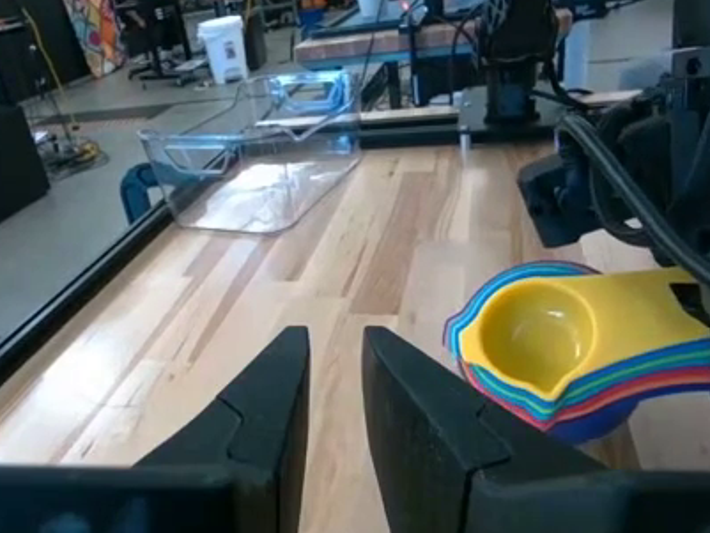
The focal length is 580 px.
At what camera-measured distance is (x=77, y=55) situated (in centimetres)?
407.3

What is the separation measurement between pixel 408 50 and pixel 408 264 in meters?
1.364

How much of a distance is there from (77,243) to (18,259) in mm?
287

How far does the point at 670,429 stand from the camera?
31.1 cm

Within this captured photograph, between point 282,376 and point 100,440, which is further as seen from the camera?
point 100,440

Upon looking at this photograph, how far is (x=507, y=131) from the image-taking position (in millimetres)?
707

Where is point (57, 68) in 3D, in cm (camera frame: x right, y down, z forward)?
(-217.8, -145.6, 394.0)

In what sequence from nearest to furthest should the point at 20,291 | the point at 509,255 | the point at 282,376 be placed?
the point at 282,376 < the point at 509,255 < the point at 20,291

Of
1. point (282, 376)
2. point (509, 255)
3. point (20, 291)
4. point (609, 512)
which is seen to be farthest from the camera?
point (20, 291)

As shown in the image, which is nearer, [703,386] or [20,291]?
[703,386]

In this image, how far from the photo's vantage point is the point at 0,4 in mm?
3536

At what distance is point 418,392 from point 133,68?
5145 mm

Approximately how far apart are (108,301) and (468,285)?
303 millimetres

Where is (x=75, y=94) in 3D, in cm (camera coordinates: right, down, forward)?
(-227.5, -139.9, 440.0)

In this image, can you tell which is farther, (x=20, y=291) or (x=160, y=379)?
(x=20, y=291)

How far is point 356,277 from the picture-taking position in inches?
18.89

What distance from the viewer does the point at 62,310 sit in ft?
1.517

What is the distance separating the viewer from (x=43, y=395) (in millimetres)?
380

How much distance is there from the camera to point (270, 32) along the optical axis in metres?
4.867

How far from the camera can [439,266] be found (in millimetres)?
480

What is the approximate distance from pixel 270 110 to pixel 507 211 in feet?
1.012

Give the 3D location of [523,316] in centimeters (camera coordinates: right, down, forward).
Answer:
(7.7, 2.3, 27.6)

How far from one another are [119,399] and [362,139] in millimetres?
494
